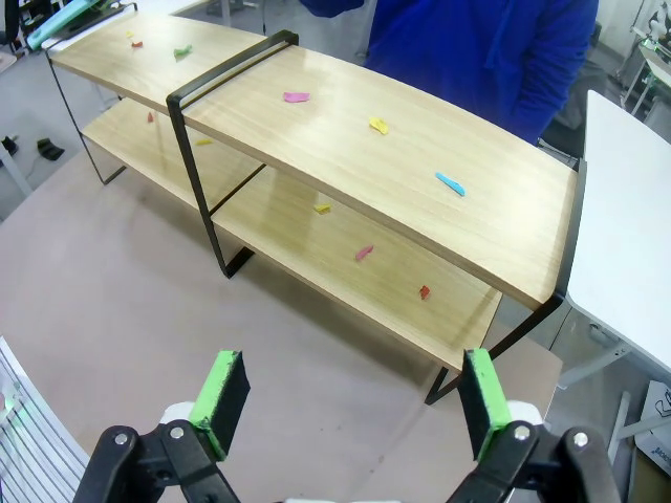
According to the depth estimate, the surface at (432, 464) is 49.7 centimetres from the camera.
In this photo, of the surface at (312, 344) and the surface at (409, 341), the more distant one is the surface at (312, 344).
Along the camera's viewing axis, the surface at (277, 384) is 55.2 centimetres out.
